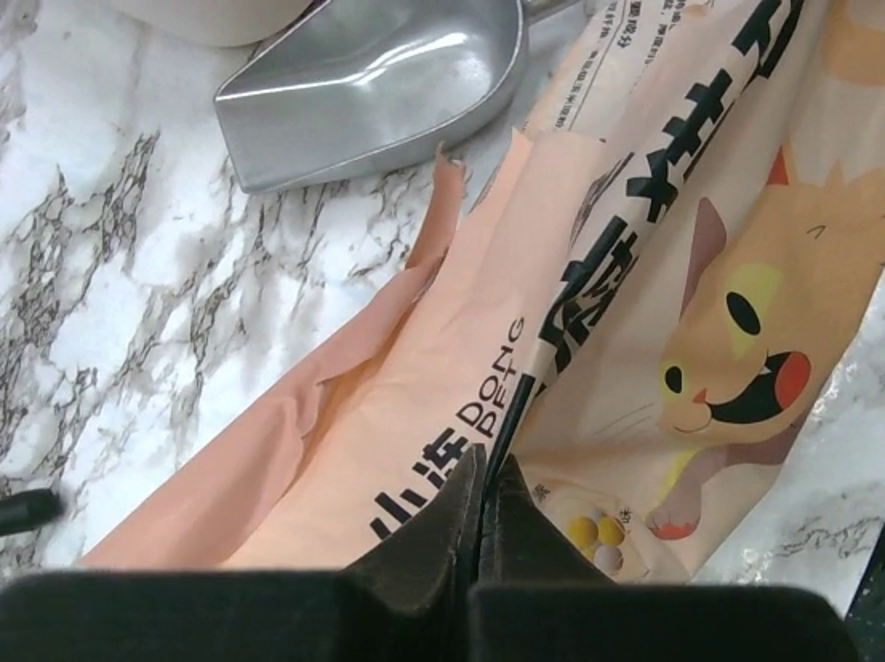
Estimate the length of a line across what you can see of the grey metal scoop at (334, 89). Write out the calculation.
True size ≈ 13.7 cm
Edges: (217, 110), (526, 57)
Size in pixels = √((526 - 217)² + (110 - 57)²) = 314 px
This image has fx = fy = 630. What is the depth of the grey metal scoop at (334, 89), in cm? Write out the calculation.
Distance from the camera = focal length × true size / size in pixels = 630 × 13.7 / 314 = 27.5 cm
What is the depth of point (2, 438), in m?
0.307
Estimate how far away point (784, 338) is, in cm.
16.3
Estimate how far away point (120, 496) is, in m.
0.294
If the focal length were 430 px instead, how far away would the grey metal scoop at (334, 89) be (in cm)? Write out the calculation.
Distance from the camera = focal length × true size / size in pixels = 430 × 13.7 / 314 = 18.8 cm
